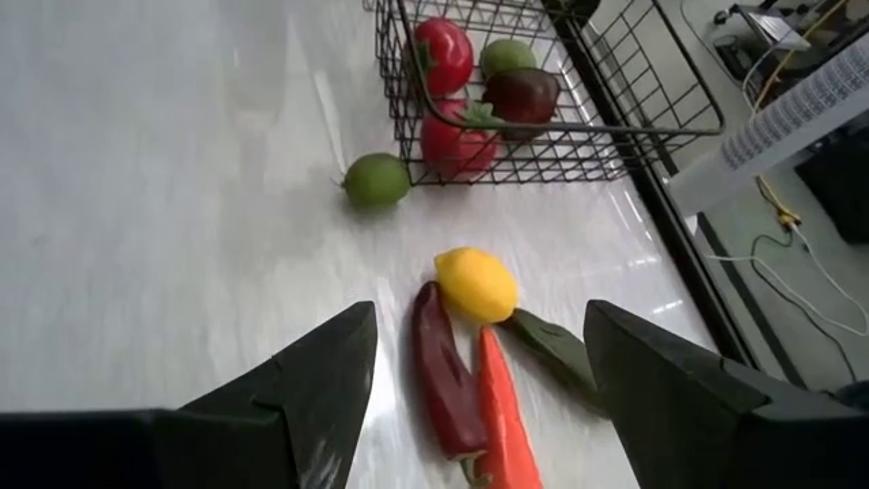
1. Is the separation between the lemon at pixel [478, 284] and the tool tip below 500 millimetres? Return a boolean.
True
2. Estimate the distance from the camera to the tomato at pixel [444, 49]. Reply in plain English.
Somewhere near 398 millimetres.
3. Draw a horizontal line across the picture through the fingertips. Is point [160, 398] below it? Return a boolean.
True.
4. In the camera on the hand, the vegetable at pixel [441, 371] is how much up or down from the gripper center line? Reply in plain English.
Jog 132 millimetres down.
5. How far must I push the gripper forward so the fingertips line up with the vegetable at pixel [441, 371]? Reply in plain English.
About 160 millimetres, forward only.
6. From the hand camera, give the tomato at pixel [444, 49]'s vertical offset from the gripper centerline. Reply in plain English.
Estimate: 84 millimetres up.
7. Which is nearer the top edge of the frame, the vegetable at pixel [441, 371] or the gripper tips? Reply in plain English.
The gripper tips are closer to the top edge than the vegetable at pixel [441, 371].
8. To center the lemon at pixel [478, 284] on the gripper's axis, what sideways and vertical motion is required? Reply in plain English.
Move the gripper 17 millimetres right and 86 millimetres down.
